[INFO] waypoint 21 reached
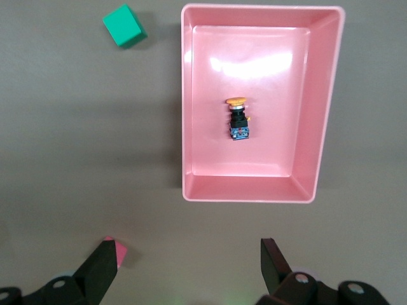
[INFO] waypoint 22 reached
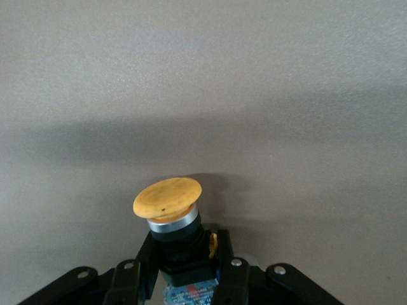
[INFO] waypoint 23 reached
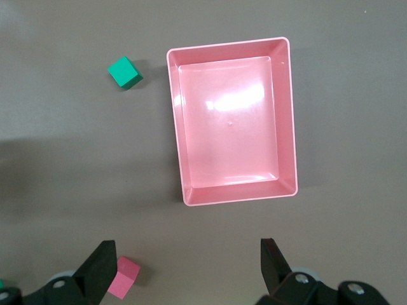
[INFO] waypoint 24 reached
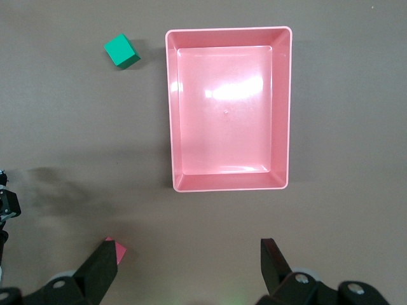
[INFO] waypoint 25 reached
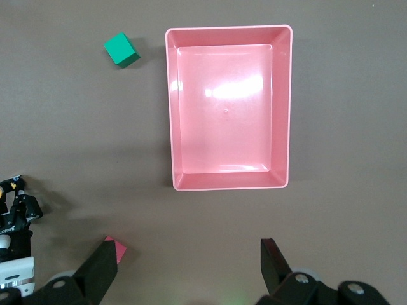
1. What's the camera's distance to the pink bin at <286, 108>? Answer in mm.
494 millimetres
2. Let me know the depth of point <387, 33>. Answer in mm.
548 millimetres
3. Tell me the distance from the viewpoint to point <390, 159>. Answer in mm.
601 millimetres
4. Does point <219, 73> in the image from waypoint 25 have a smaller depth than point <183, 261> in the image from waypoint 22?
no
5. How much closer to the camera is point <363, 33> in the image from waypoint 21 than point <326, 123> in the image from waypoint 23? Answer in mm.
136 millimetres
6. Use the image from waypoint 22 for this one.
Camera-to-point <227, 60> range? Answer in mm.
140 millimetres
